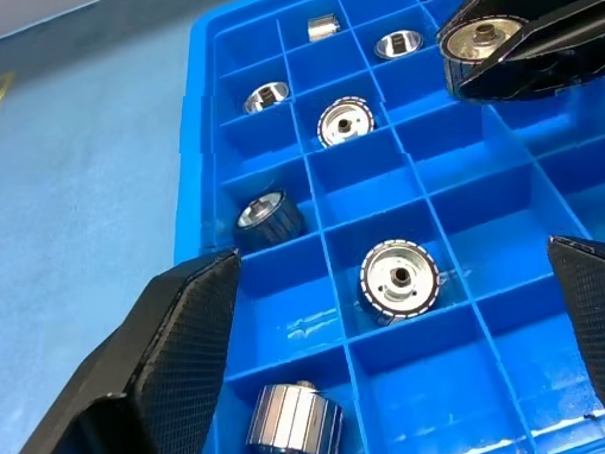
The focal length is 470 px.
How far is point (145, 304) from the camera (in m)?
0.074
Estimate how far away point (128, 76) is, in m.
0.450
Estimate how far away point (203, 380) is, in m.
0.079
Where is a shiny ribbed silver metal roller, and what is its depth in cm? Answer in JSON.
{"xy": [296, 423], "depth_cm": 17.8}
